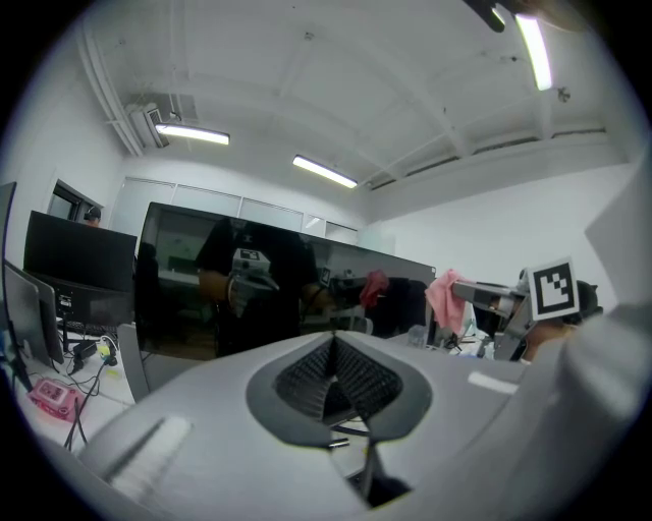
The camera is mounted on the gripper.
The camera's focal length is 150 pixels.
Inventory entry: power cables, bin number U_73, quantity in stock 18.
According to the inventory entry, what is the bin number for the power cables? U_73
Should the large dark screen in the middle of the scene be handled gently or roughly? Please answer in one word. Gently
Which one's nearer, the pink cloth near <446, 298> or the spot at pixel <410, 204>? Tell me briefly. The pink cloth near <446, 298>, I think.
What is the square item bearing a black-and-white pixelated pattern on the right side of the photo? A fiducial marker
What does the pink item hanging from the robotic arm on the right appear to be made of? Soft fabric
